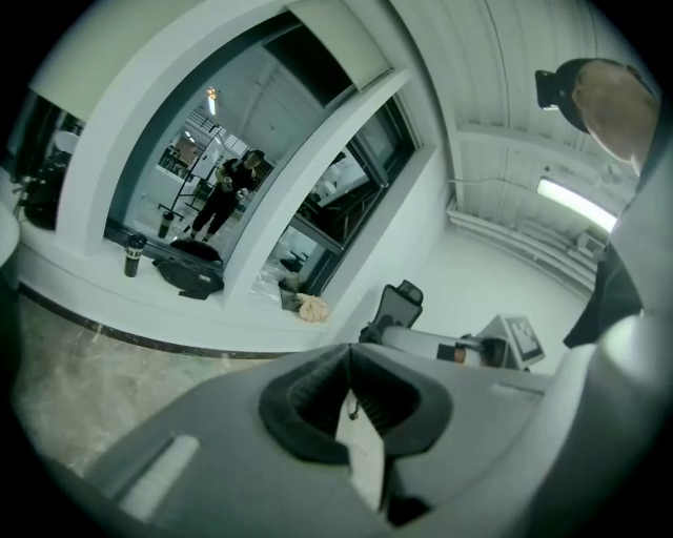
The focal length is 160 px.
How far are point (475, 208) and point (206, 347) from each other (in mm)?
3335

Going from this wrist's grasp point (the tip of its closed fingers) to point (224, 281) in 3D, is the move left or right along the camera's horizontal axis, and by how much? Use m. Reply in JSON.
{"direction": "left", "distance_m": 0.725}

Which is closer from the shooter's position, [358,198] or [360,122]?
[360,122]

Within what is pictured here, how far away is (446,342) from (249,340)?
1102 millimetres

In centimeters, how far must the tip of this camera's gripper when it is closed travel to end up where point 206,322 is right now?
89.6

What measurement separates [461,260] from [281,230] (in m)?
2.452

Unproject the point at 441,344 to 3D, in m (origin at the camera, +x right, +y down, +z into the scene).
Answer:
(0.097, 0.076, 0.131)

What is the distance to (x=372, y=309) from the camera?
1.774 m

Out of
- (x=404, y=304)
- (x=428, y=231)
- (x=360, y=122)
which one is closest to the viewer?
(x=360, y=122)

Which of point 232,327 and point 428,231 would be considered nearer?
point 232,327

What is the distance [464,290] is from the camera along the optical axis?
1893mm

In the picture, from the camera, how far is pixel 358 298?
1.455 meters

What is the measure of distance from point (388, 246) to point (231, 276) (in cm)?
121.8

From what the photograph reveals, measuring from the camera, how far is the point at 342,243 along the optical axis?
4.631ft

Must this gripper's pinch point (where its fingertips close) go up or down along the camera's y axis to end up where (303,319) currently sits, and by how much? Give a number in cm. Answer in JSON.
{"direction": "down", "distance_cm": 35.6}

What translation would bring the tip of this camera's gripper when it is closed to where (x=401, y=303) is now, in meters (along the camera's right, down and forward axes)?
(0.565, 0.301, 1.343)

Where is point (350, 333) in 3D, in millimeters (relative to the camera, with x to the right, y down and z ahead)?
(102, 766, 1718)

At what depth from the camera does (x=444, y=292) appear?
2043 mm

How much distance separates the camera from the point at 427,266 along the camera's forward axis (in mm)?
2290

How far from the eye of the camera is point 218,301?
72.4 cm

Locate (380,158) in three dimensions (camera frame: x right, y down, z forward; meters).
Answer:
(0.391, -1.110, 1.407)

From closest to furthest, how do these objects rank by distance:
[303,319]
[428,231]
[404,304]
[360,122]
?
[360,122] → [303,319] → [404,304] → [428,231]

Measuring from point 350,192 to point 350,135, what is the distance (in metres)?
0.859

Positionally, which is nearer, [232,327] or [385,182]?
[232,327]

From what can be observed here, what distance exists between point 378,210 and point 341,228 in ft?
1.243

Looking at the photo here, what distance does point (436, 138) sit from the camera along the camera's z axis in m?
1.135

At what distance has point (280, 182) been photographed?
796 millimetres
